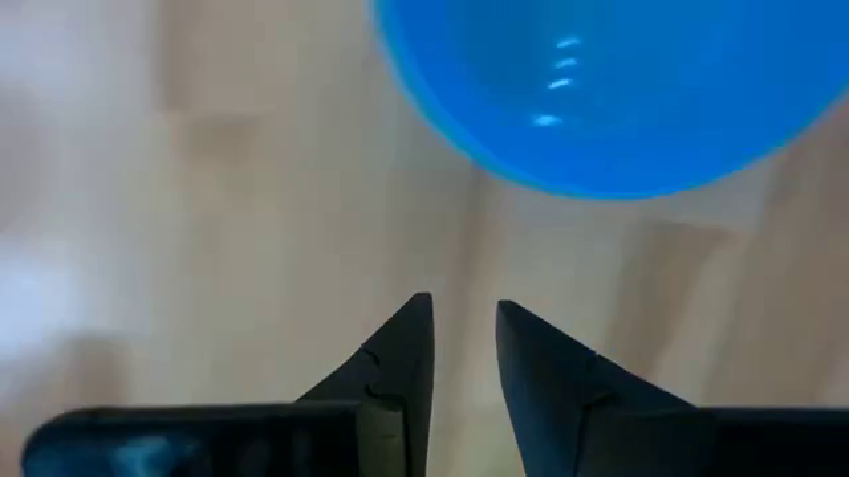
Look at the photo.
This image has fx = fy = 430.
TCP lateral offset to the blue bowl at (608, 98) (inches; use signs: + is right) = 1.9
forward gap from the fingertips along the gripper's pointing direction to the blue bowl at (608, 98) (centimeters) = 5.4
